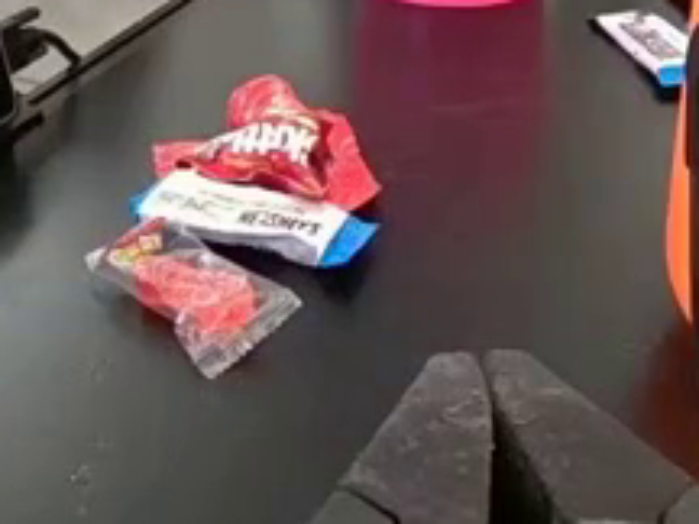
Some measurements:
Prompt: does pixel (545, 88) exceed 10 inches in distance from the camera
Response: yes

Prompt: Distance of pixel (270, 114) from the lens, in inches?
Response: around 16.4 inches

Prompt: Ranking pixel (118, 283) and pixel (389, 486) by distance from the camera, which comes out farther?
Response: pixel (118, 283)

